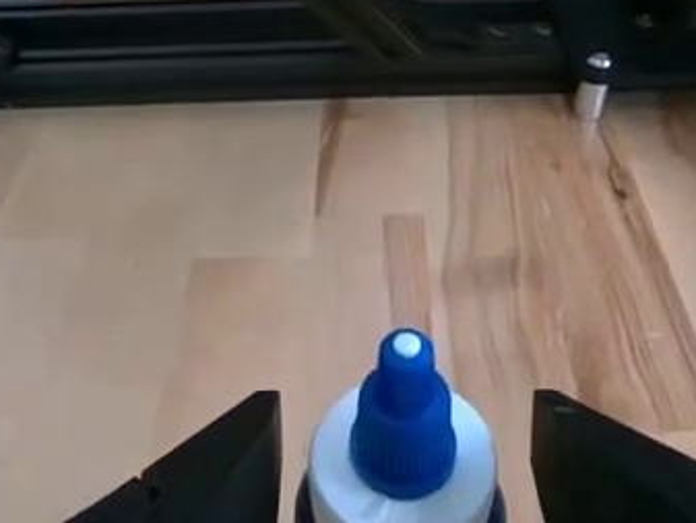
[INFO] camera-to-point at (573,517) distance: 9 cm.
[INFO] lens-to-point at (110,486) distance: 19 cm.
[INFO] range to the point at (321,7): 29 cm.
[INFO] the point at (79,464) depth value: 20 cm.
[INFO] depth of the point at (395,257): 25 cm.
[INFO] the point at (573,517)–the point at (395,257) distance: 17 cm.
